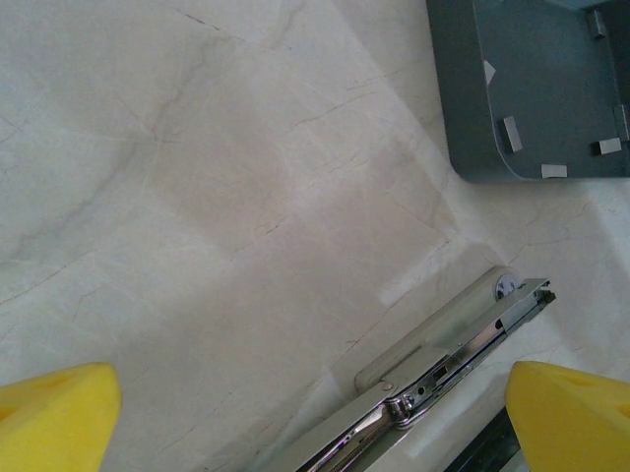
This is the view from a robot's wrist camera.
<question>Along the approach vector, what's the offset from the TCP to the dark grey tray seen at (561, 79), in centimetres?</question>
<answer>30.5 cm</answer>
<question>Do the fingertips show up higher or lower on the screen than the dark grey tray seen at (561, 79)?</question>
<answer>lower</answer>
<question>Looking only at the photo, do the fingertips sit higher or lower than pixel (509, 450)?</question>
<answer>higher</answer>
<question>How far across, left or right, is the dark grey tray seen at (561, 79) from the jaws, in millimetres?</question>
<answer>228 mm to the right</answer>
